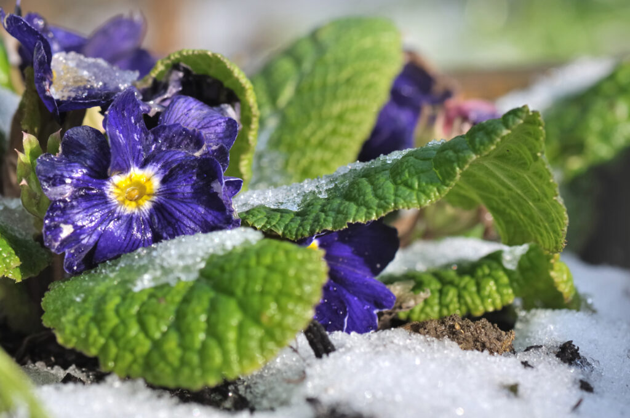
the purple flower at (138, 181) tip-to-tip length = 4.0 centimeters.
